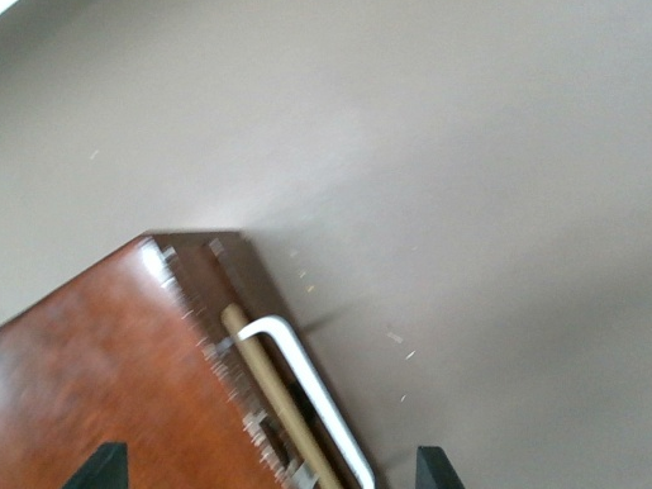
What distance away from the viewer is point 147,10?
532 mm

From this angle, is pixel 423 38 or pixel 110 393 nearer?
pixel 110 393

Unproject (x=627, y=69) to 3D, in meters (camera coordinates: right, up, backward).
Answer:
(0.280, 0.162, -0.475)

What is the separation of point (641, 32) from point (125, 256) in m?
0.493

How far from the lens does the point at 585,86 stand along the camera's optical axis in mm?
480

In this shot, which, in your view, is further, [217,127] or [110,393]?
[217,127]

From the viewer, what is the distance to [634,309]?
48.1 cm

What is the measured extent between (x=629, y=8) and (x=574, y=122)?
0.110 meters

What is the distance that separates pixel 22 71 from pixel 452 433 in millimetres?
624

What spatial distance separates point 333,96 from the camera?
510 mm

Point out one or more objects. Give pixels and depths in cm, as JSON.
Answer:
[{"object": "pale wood strip", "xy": [281, 406], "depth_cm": 36.2}, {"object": "handle", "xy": [323, 400], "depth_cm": 36.1}]

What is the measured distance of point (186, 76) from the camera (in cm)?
52.9

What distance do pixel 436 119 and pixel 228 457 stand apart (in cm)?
36.6

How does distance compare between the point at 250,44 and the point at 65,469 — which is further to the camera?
the point at 250,44

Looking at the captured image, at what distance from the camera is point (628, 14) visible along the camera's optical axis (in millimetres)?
474

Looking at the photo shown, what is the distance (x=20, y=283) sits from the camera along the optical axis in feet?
1.852

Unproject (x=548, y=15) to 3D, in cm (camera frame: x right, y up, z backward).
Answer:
(21.0, 21.5, -48.3)

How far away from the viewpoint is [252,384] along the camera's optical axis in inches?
13.49
